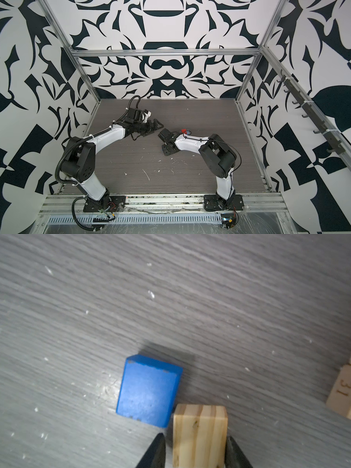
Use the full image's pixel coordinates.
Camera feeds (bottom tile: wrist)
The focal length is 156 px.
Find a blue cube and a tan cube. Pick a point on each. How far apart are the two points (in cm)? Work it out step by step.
Blue cube: pixel (148, 389), depth ≈ 8.0 cm
Tan cube: pixel (198, 436), depth ≈ 8.2 cm
Offset across the image ≈ 3.5 cm
Depth offset = 8.2 − 8.0 = 0.2 cm
Straight-line distance = √(offset across the image² + depth offset²) = √(3.5² + 0.2²) = 3.5 cm
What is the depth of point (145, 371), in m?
0.08
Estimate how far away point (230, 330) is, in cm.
8.9
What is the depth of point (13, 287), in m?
0.09
